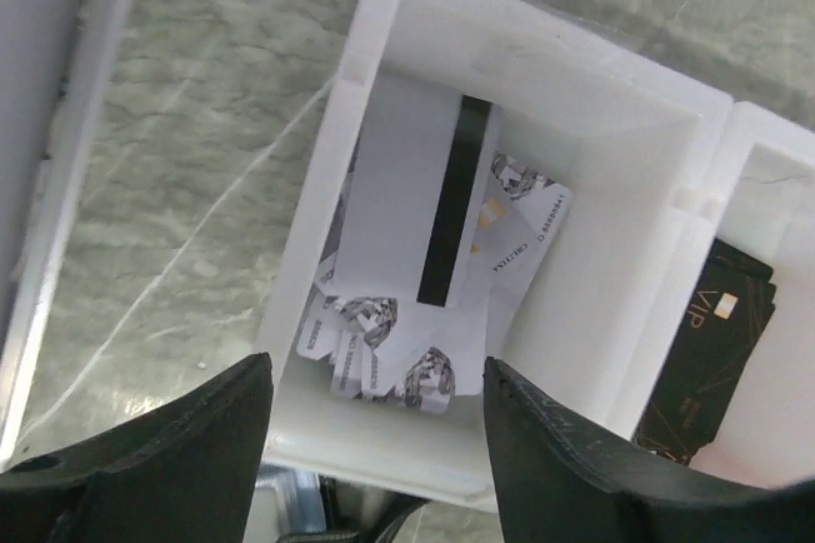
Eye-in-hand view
<question>The white bin @ <620, 113>, left or right of the fingertips, and how much? Tell me briefly.</question>
<answer>Looks like 0.084 m to the right.</answer>
<question>How much farther forward along the gripper's axis is the white bin @ <620, 113> than the fingertips? Tell me briefly.</question>
<answer>Roughly 0.093 m ahead of the tips.</answer>
